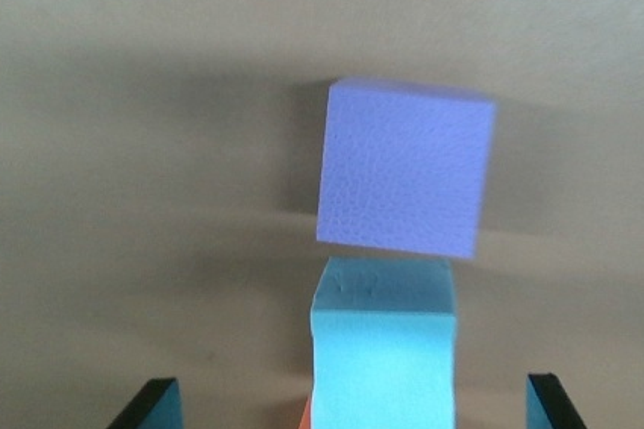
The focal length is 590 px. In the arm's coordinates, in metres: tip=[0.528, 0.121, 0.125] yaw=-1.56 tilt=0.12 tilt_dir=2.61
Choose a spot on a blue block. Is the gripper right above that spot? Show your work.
Blue block: pixel (382, 369)
Spot straight below the gripper: (374, 289)
Offset right in the image ≈ 0.004 m
Offset up in the image ≈ -0.027 m
Image right, in the arm's axes = (cos(yaw), sin(yaw)) = (cos(-1.56), sin(-1.56)) = (0.011, -1.000)
Image up, in the arm's axes = (-sin(yaw), cos(yaw)) = (1.000, 0.011)
Move = offset right * image right + offset up * image up = 0.004 * (0.011, -1.000) + (-0.027) * (1.000, 0.011) = (-0.027, -0.004) m
Goal = tip + move = (0.528, 0.121) + (-0.027, -0.004) = (0.501, 0.117) m
Length of the move = sqrt((-0.027)^2 + (-0.004)^2) = 0.027 m
Lined up (within 0.02 m)? 0.027 >= 0.02, so no
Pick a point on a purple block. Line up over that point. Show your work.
Purple block: pixel (405, 169)
Spot straight below the gripper: (374, 289)
Offset right in the image ≈ 0.013 m
Offset up in the image ≈ 0.048 m
Image right, in the arm's axes = (cos(yaw), sin(yaw)) = (cos(-1.56), sin(-1.56)) = (0.011, -1.000)
Image up, in the arm's axes = (-sin(yaw), cos(yaw)) = (1.000, 0.011)
Move = offset right * image right + offset up * image up = 0.013 * (0.011, -1.000) + 0.048 * (1.000, 0.011) = (0.048, -0.012) m
Goal = tip + move = (0.528, 0.121) + (0.048, -0.012) = (0.576, 0.109) m
Length of the move = sqrt(0.048^2 + (-0.012)^2) = 0.049 m
Lined up before moving (within 0.02 m)? 0.049 >= 0.02, so no
